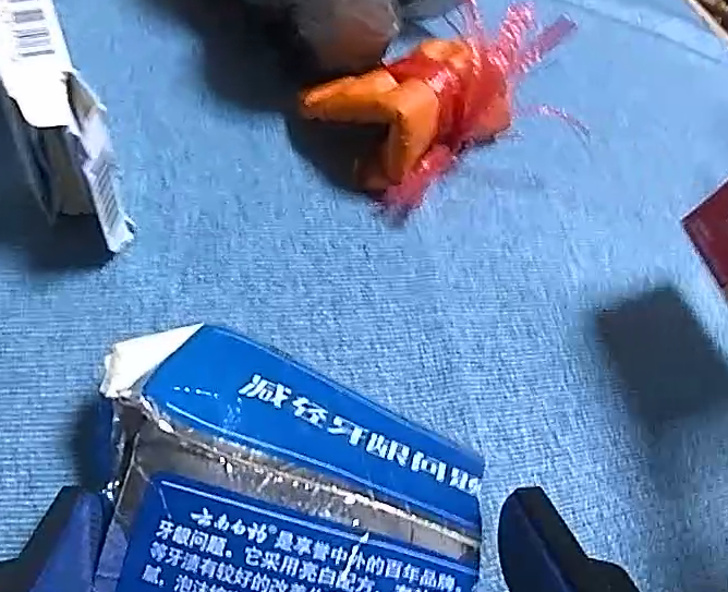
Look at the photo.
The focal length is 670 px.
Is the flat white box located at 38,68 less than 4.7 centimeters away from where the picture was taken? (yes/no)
No

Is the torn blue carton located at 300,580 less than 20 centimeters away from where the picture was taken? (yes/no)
Yes

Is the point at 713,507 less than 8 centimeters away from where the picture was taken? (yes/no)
No

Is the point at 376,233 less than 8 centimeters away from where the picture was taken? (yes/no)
No

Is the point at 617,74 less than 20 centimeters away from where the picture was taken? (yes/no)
No

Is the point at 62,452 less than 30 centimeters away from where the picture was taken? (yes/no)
Yes

